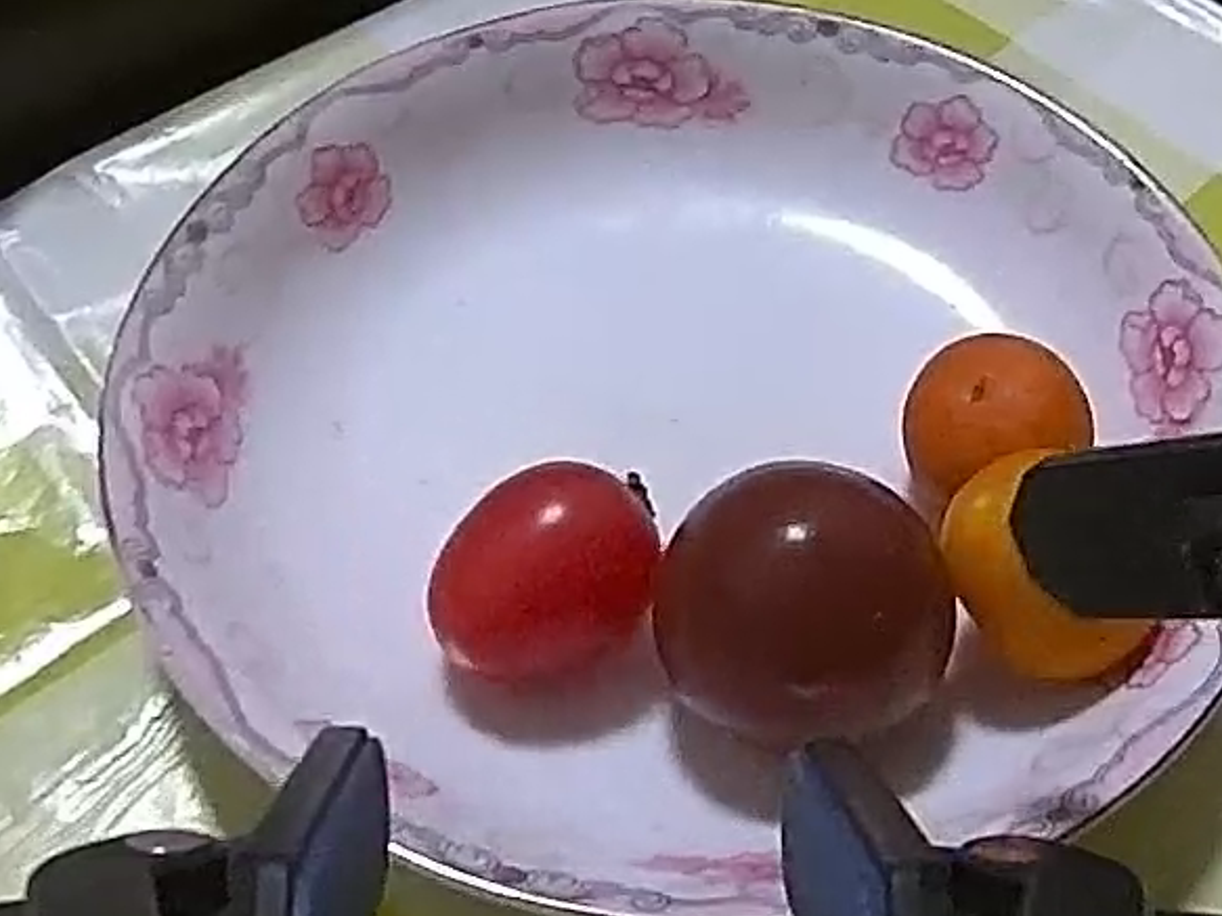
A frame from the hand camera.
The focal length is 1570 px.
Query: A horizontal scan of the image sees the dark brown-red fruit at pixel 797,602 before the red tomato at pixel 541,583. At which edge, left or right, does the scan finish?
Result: left
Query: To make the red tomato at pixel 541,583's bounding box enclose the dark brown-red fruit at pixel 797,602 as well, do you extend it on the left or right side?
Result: right
